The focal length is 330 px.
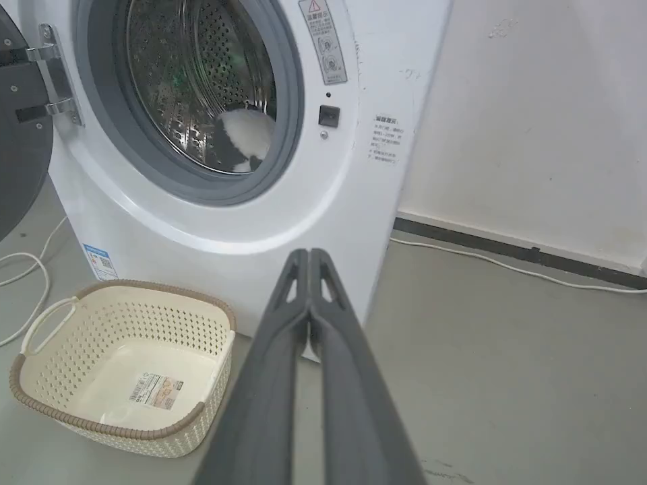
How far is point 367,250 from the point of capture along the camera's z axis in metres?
0.44

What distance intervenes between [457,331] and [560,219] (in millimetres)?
417

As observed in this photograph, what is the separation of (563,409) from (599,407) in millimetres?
79

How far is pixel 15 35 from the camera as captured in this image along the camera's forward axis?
0.38 metres

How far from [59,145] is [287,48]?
1.436 ft

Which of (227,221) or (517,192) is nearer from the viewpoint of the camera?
(227,221)

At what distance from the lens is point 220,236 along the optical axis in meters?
0.54

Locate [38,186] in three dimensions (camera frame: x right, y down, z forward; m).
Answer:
(-0.449, -0.088, 0.476)

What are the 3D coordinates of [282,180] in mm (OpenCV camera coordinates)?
(-57, -84, 442)

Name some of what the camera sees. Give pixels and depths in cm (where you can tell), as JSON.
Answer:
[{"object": "white wall", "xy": [559, 101], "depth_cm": 73.1}, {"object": "white cable", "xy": [518, 269]}]

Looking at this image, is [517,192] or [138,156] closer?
[138,156]

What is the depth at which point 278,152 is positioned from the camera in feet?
1.36

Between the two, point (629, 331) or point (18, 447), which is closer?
point (18, 447)

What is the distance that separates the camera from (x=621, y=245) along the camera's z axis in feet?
2.85

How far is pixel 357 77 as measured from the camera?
0.33 m

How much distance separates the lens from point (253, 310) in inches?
23.53

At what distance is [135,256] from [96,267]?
157mm

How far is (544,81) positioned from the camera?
71.8cm
